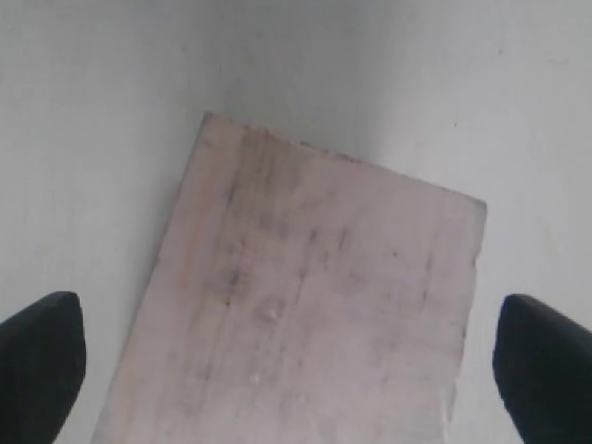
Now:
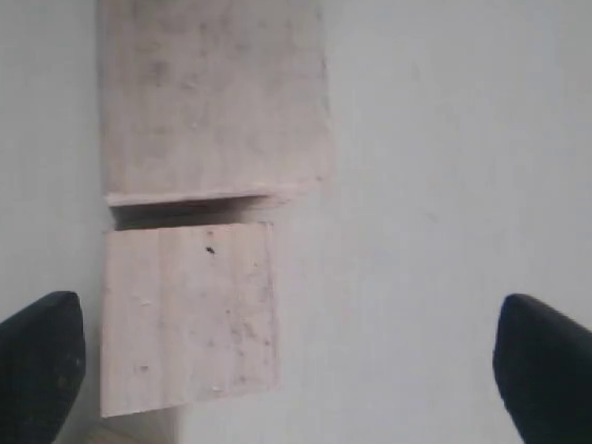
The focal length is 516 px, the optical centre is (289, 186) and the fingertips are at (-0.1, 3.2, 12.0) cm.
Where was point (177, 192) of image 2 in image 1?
out of view
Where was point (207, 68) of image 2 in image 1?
[299, 297]
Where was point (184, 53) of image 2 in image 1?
[276, 265]
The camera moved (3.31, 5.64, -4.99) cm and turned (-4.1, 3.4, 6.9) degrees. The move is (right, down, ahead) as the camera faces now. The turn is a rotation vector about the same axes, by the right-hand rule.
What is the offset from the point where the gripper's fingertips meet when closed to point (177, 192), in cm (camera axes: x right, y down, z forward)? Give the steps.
In image 1: out of view, so can't triangulate
Depth ≈ 16.8 cm
Right of the camera = (x - centre x) · depth / focal length = (177 - 289) · 16.8 / 516 = -3.6 cm
Down from the camera = (y - centre y) · depth / focal length = (192 - 186) · 16.8 / 516 = 0.2 cm
From the fingertips = (right, down, depth) - fingertips = (-3.6, 0.2, 16.8) - (-0.1, 3.2, 12.0) = (-3.5, -3.0, 4.8) cm
Is that point where the fingertips would close? no
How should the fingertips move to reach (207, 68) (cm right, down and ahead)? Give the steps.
In image 1: (299, 297)
Lens distortion: small
Corrected for the turn = (299, 297) rotated by (4.1, -3.4, -6.9) degrees = (279, 259)
Shift in y = 259 - 68 = 191 px
Pixels from centre = 259 - 186 = 73 px
Depth = (focal length · move down - pixels from centre · move ahead) / shift = (516 · 5.64 - 73 · (-4.99)) / 191 = (2910.24 - (-364.27)) / 191 = 3274.51 / 191 = 17.1 cm
Right of the camera = (x - centre x) · depth / focal length = (207 - 289) · 17.1 / 516 = -2.7 cm
Down from the camera = (y - centre y) · depth / focal length = (68 - 186) · 17.1 / 516 = -3.9 cm
From the fingertips = (right, down, depth) - fingertips = (-2.7, -3.9, 17.1) - (-0.1, 3.2, 12.0) = (-2.6, -7.1, 5.1) cm
Is that point where the fingertips would close? no
